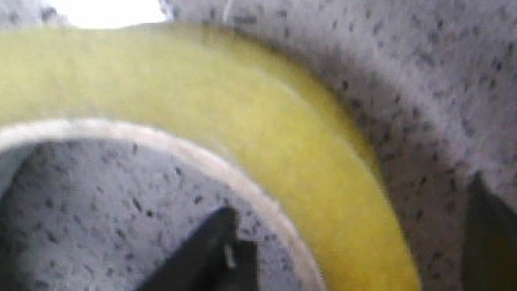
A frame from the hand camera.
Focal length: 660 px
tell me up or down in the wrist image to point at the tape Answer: Shift up, then it points at the tape.
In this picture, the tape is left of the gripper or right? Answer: The answer is left.
